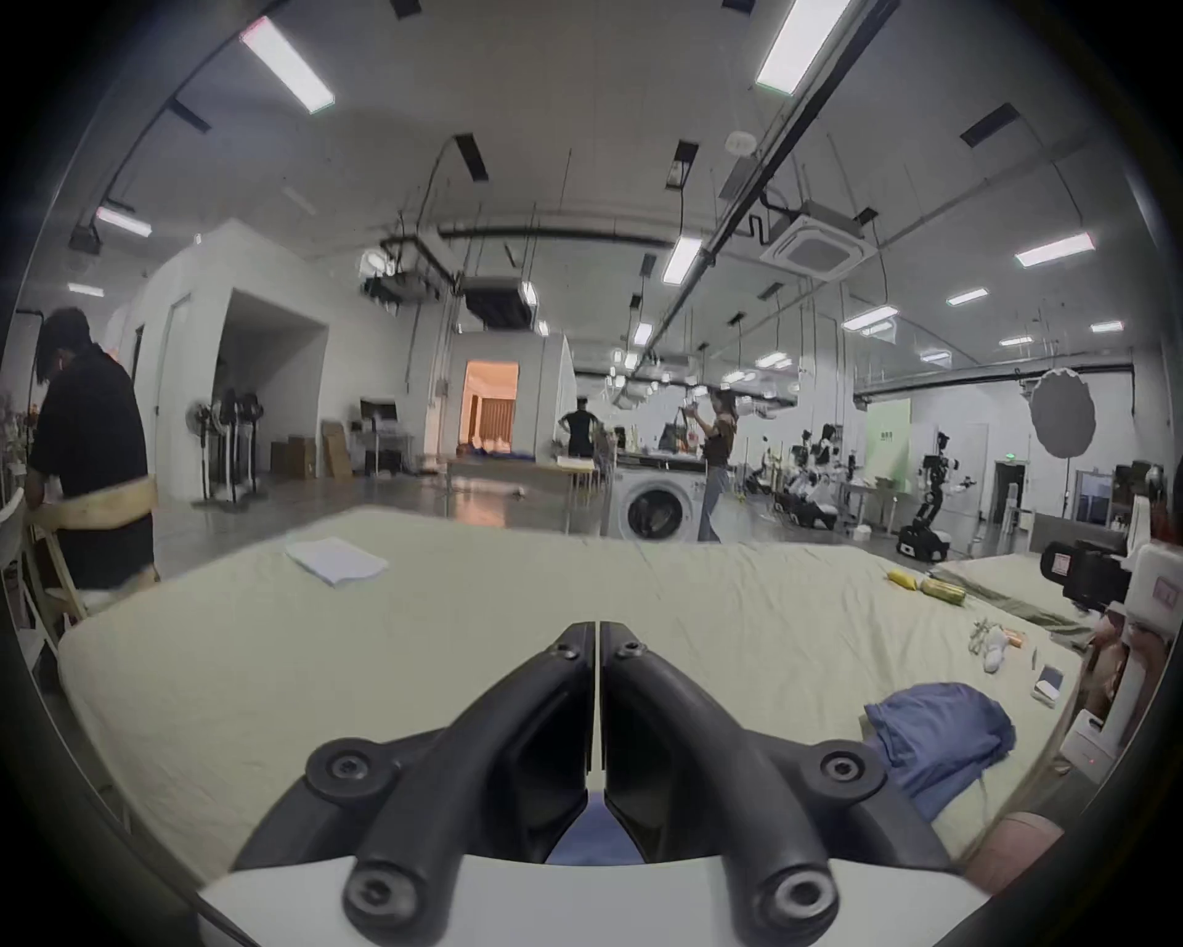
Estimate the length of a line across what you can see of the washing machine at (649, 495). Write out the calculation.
Physical size ≈ 59.3 cm
Opposite edges: (610, 492), (702, 501)
Size in pixels = sqrt((702 - 610)^2 + (501 - 492)^2) = 92 px
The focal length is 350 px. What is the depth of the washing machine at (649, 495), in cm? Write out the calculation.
Distance = focal length * physical size / size in pixels = 350 * 59.3 / 92 = 225.6 cm
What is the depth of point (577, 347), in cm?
877.1
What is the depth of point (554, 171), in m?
4.20
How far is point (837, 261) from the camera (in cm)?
283.0
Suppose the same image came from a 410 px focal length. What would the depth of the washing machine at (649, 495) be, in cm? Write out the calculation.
Distance = focal length * physical size / size in pixels = 410 * 59.3 / 92 = 264.3 cm
